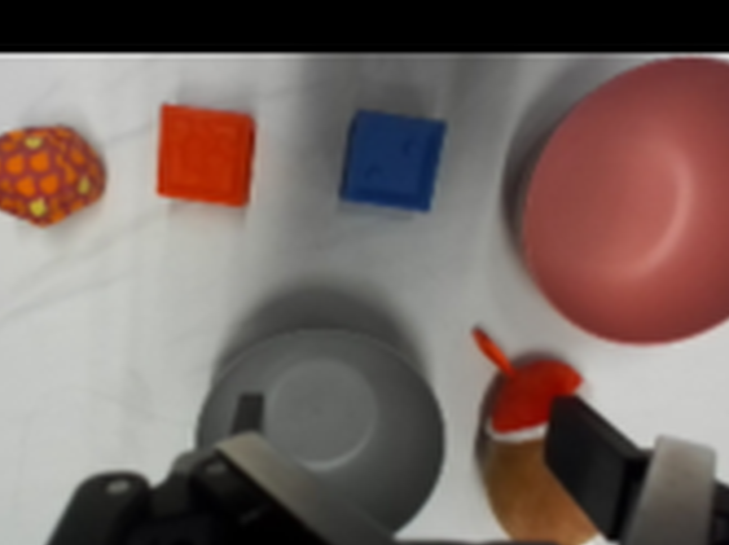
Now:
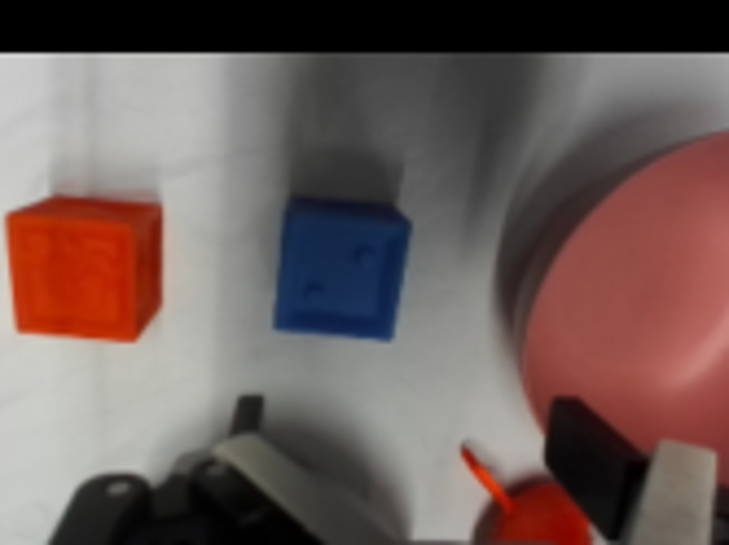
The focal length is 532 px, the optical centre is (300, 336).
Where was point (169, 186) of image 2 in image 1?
[263, 107]
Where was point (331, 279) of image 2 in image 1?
[387, 163]
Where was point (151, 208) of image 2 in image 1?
[250, 121]
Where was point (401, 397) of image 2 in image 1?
[428, 283]
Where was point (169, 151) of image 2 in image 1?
[266, 81]
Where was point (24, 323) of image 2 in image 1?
[162, 187]
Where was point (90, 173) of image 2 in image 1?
[206, 95]
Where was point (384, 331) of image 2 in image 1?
[423, 204]
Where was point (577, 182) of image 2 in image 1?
[560, 115]
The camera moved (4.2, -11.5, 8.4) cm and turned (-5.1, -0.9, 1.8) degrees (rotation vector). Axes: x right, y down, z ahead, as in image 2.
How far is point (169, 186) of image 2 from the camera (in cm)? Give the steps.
In image 1: (263, 107)
Lens distortion: small
With the camera's turn undone = (263, 107) rotated by (5.1, 0.9, -1.8) degrees = (262, 50)
Disparity in y = 50 − 186 = -136 px
Pixels from centre = 50 − 336 = -286 px
Depth = (focal length × move down − pixels from centre × move ahead) ÷ disparity = (532 × (-11.5) − (-286) × 8.4) ÷ (-136) = (-6118 − (-2402.4)) ÷ (-136) = -3715.6 ÷ (-136) = 27.3 cm
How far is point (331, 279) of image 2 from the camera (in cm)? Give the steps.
In image 1: (387, 163)
Lens distortion: small
With the camera's turn undone = (387, 163) rotated by (5.1, 0.9, -1.8) degrees = (392, 105)
Disparity in y = 105 − 279 = -174 px
Pixels from centre = 105 − 336 = -231 px
Depth = (focal length × move down − pixels from centre × move ahead) ÷ disparity = (532 × (-11.5) − (-231) × 8.4) ÷ (-174) = (-6118 − (-1940.4)) ÷ (-174) = -4177.6 ÷ (-174) = 24.0 cm
